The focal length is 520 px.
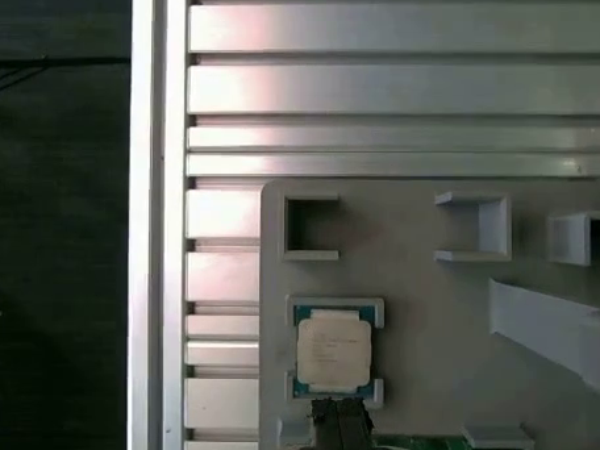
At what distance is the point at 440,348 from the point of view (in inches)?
12.60

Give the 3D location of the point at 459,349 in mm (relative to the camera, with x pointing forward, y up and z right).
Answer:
(320, -76, 98)

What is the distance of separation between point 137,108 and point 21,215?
100.5 centimetres

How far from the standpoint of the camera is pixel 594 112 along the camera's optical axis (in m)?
0.32

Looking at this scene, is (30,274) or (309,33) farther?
(30,274)

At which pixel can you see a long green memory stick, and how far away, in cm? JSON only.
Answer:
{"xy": [424, 449], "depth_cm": 30.4}

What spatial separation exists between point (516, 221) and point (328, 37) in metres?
0.17

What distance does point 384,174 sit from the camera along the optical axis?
0.33 meters

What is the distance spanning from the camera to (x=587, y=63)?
0.33m

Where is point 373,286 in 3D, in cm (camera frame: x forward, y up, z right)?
(32.2, -3.7, 4.5)

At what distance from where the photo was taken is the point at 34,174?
46.82 inches

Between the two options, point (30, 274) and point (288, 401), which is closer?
point (288, 401)

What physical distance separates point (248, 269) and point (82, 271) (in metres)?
0.96

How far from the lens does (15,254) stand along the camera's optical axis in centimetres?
118.4

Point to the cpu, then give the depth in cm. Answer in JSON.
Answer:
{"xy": [333, 350], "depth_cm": 30.7}

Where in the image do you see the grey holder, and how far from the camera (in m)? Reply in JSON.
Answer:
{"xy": [412, 276], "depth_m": 0.321}

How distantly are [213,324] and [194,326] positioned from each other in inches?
0.50

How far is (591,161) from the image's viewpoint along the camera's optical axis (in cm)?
32.4

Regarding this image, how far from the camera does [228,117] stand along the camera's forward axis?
0.34m
